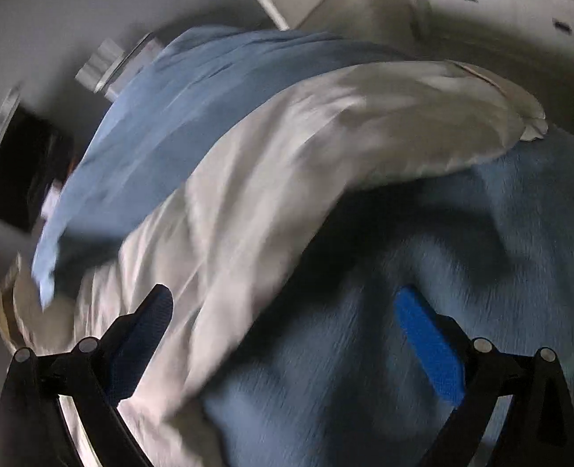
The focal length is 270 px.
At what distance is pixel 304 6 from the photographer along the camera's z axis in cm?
128.1

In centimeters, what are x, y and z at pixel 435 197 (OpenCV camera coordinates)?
(9.8, -2.2, 16.0)

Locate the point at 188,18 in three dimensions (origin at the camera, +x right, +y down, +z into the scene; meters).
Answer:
(-0.589, -1.255, 1.164)

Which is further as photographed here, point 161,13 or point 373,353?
point 161,13

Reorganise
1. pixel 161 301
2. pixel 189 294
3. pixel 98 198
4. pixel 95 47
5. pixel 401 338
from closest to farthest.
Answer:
pixel 161 301, pixel 401 338, pixel 189 294, pixel 98 198, pixel 95 47

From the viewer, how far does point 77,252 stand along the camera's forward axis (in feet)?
1.194

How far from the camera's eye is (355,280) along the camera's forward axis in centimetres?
15.5

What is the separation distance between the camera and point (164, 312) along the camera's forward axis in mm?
101

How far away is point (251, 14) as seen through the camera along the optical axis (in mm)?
1333

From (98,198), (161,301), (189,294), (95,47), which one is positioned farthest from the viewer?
(95,47)

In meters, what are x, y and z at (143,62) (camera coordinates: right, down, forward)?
(-0.748, -0.869, 1.070)

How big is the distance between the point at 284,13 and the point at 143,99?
1.424 m

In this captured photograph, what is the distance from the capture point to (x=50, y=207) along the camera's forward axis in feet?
3.503

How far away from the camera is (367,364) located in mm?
134

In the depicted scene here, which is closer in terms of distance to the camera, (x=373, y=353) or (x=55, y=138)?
(x=373, y=353)

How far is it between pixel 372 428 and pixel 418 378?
0.038 meters

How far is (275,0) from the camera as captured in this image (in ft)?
3.858

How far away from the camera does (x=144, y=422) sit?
7.49 inches

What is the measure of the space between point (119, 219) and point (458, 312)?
348mm

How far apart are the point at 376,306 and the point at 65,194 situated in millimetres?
631

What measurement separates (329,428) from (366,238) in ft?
0.378

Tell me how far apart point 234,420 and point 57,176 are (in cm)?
168.1

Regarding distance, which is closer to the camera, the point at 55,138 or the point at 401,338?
the point at 401,338
